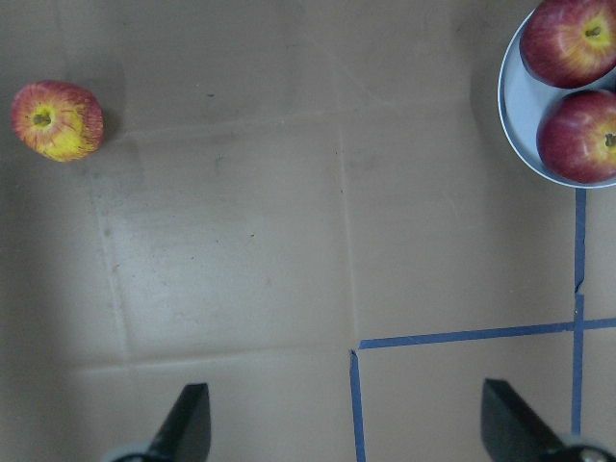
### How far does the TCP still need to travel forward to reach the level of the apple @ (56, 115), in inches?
Roughly 8.9 in.

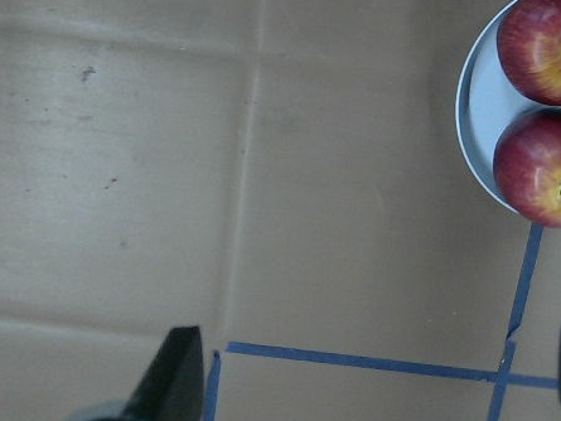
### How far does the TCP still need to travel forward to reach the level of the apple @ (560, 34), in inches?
Roughly 8.2 in.

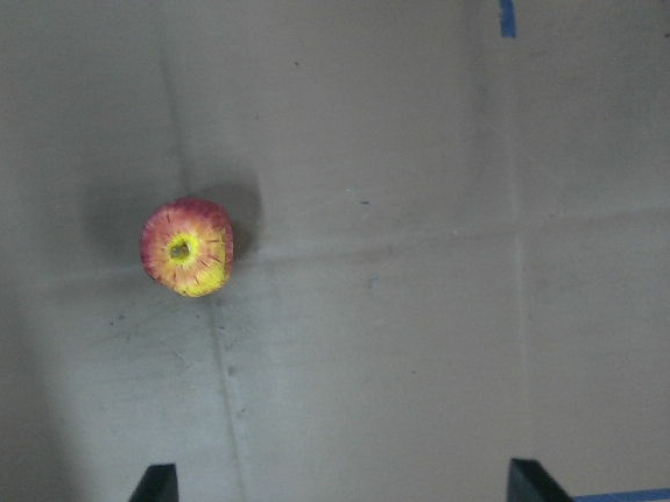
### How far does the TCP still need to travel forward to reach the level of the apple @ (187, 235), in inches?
Roughly 8.4 in.

